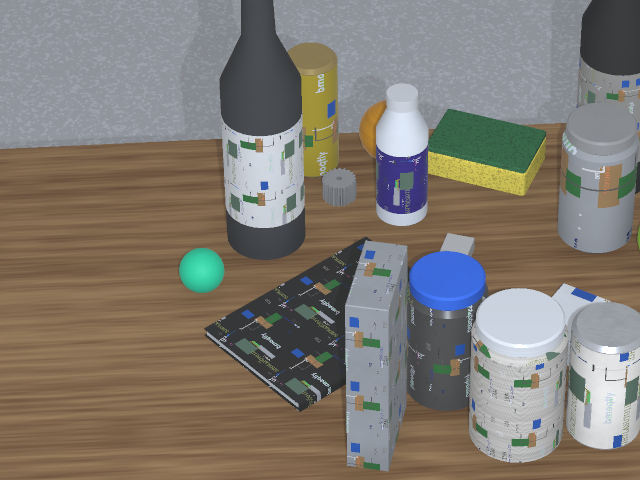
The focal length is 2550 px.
Which has more distance from the camera: the box seen at (376, 355) or the point at (105, 207)? -> Comparing the box seen at (376, 355) and the point at (105, 207), the more distant object is the point at (105, 207).
I want to know how far the point at (248, 197) is from the camera. -> The point at (248, 197) sits 2.40 m from the camera.
How far into the scene is the jar seen at (518, 375), counting from the camera? -> The distance between the lens and the jar seen at (518, 375) is 2.16 m.
I want to know how far the bottle seen at (401, 159) is from the camera. -> The distance between the lens and the bottle seen at (401, 159) is 2.43 m.
How far does the ball seen at (201, 270) lie from the point of view of this shot? -> The camera depth at the ball seen at (201, 270) is 2.38 m.
